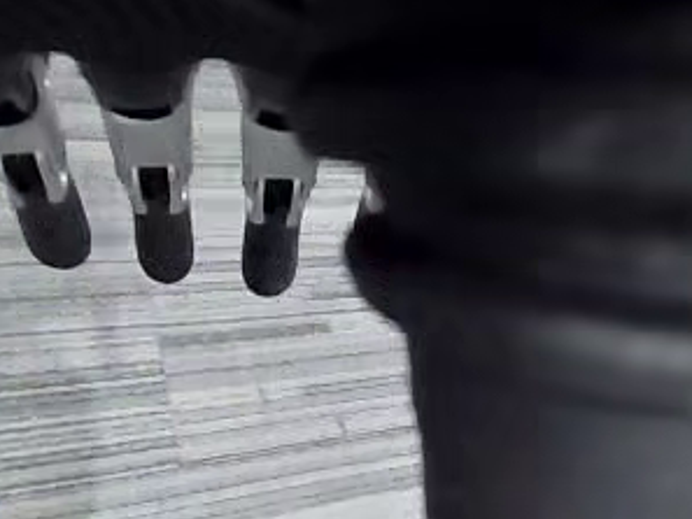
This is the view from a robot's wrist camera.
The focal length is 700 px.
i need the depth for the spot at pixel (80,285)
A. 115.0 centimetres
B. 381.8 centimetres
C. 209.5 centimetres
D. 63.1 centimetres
D.
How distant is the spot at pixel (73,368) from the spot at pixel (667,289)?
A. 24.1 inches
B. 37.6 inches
A.
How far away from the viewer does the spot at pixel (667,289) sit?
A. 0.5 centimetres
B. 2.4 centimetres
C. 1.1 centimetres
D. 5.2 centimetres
D.
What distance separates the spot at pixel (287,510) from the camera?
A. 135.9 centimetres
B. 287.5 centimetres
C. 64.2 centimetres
C.
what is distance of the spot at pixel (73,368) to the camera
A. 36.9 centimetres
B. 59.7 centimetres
B.
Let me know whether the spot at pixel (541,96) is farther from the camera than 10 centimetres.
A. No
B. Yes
A.
